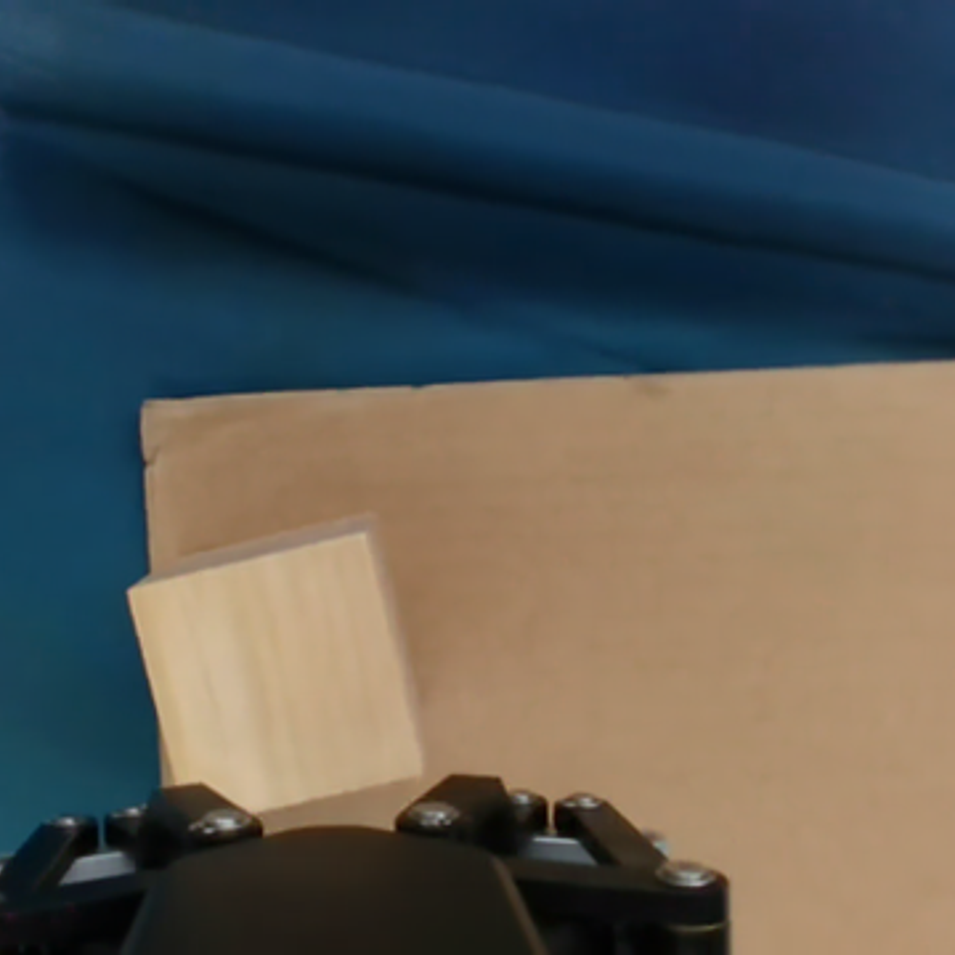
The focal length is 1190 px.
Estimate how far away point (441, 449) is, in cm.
33.8
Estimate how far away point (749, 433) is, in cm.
33.5
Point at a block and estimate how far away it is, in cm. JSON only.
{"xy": [277, 664], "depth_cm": 28.6}
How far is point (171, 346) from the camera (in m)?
0.34
